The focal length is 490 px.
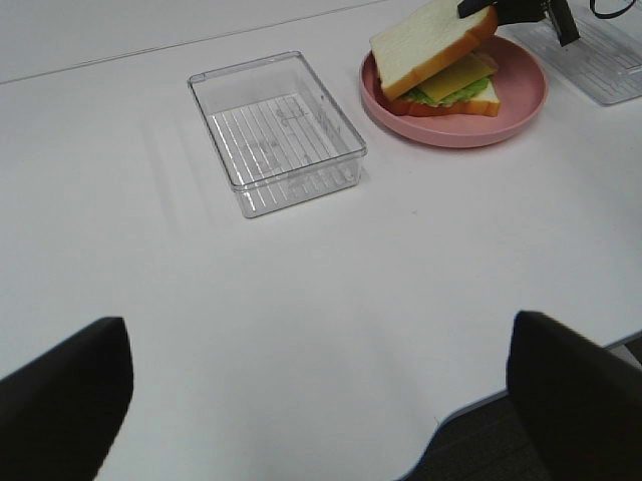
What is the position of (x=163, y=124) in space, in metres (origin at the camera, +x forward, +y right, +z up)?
(0.569, -0.179, 0.108)

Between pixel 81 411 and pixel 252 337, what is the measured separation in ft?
0.982

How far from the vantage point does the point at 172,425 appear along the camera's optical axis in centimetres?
34.8

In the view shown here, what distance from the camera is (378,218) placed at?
46.9 cm

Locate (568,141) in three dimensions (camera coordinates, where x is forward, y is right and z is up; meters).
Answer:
(0.534, 0.266, 0.082)

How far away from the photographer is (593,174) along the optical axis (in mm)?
501

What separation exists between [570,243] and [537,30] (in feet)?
1.123

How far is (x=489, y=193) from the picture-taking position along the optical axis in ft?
1.597

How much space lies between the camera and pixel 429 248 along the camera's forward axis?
445 millimetres

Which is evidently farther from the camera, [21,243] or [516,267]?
[21,243]

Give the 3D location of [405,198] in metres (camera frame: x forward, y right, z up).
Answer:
(0.486, 0.085, 0.019)

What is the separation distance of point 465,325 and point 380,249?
0.098m

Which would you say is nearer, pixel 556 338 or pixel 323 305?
pixel 556 338

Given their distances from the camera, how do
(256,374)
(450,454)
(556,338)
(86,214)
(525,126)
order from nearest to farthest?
(556,338), (256,374), (86,214), (525,126), (450,454)

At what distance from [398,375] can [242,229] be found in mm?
194

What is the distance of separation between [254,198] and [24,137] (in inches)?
11.59

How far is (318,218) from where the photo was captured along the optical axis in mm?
471

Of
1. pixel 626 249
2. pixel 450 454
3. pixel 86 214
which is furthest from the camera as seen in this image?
pixel 450 454

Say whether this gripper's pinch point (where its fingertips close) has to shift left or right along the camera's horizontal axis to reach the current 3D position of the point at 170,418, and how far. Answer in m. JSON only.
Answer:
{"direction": "left", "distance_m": 0.105}

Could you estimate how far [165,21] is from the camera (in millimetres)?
721

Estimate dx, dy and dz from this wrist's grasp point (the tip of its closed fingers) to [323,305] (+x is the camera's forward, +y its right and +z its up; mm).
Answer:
(288, 4, -40)

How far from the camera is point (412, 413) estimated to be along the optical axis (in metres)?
0.350

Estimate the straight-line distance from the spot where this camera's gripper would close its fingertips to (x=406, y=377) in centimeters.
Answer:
26.9

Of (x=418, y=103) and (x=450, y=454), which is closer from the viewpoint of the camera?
(x=418, y=103)

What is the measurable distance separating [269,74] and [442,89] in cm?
19.8

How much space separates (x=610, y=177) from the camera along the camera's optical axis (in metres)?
0.498

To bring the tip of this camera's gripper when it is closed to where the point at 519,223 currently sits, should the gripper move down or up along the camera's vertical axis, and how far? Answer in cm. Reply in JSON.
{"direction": "up", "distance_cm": 2.7}
